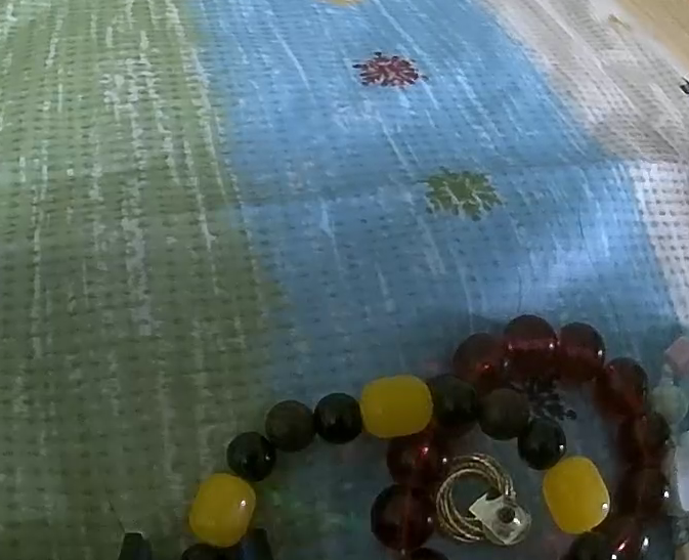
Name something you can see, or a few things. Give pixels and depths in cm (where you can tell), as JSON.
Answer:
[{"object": "striped cloth", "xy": [30, 243], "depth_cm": 13.7}, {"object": "gold ring", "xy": [473, 510]}]

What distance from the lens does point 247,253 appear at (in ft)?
0.474

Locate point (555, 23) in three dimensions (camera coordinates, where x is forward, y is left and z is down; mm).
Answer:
(244, -94, -111)

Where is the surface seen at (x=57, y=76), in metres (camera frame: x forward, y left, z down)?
(0.175, 0.084, -0.067)

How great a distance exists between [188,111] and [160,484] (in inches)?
4.26

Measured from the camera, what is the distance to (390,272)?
0.147m

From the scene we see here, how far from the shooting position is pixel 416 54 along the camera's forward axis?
20.7 cm

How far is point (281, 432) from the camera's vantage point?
0.385 feet

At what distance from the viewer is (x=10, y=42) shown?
0.606 feet

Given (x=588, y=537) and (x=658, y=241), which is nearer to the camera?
(x=588, y=537)

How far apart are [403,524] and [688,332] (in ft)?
0.327

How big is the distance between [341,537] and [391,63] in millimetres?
150

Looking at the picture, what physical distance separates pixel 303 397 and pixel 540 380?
0.055 m

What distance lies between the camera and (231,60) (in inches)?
7.47

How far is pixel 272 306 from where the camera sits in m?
0.137

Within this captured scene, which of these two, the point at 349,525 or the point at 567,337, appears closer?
the point at 349,525

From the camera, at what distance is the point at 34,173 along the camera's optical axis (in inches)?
5.93

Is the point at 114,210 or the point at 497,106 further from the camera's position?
the point at 497,106
